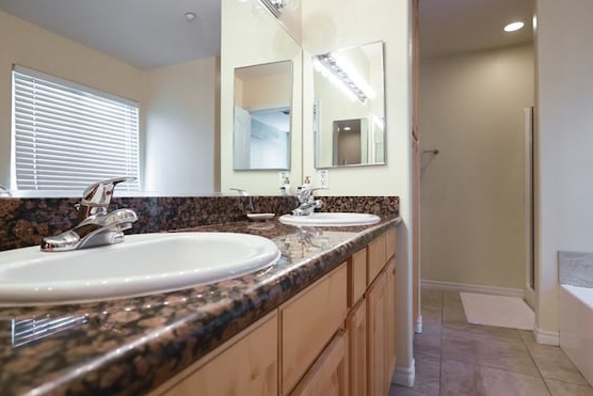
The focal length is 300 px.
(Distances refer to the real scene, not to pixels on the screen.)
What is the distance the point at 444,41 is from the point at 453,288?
7.70 ft

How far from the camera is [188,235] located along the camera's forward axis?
0.76 meters

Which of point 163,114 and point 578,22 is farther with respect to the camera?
point 578,22

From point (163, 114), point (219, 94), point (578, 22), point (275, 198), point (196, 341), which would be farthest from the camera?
point (578, 22)

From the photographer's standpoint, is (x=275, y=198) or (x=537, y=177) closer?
(x=275, y=198)

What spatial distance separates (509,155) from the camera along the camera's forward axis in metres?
2.80

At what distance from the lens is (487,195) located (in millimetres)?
2880

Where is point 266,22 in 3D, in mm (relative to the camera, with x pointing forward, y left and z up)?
(1570, 160, 923)

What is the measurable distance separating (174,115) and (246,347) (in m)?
0.78

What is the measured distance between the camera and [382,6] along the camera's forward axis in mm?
1651

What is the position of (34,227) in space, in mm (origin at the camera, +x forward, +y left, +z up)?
(594, 514, -58)

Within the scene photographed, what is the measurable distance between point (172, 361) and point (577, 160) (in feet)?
8.34

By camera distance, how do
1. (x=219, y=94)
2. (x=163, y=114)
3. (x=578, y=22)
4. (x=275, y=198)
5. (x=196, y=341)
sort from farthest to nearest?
(x=578, y=22), (x=275, y=198), (x=219, y=94), (x=163, y=114), (x=196, y=341)

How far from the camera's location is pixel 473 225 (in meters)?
2.94

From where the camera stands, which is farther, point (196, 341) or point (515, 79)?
point (515, 79)

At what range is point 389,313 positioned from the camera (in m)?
1.34

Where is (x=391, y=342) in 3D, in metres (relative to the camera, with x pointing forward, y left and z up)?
(1.42, -0.44, -0.66)

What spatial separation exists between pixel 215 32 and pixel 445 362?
207cm

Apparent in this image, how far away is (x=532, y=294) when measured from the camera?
8.27 feet

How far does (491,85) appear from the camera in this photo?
283 cm

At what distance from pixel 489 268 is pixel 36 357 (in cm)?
339

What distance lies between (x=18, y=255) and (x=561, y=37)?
9.33 feet

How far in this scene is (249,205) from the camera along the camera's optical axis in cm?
134
